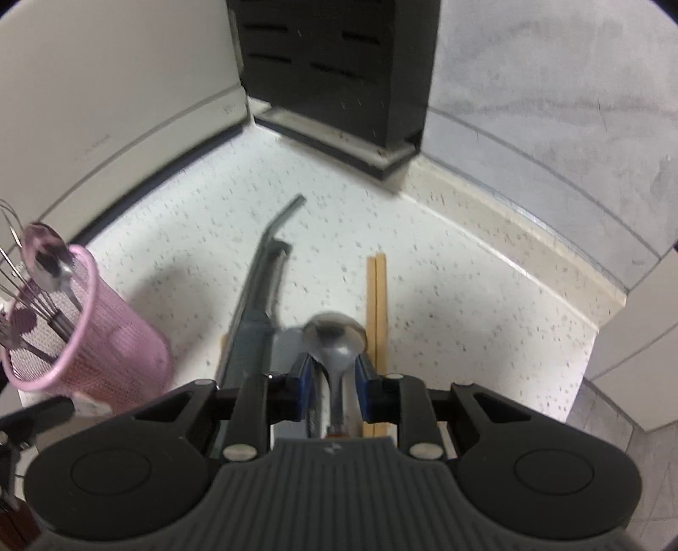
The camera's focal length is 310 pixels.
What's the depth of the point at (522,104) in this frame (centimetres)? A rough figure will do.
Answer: 15 cm
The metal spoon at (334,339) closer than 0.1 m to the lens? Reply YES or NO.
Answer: NO
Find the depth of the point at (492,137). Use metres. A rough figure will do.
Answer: 0.19 m
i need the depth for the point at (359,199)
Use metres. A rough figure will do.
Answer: 0.28 m
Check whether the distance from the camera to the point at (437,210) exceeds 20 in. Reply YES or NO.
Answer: NO
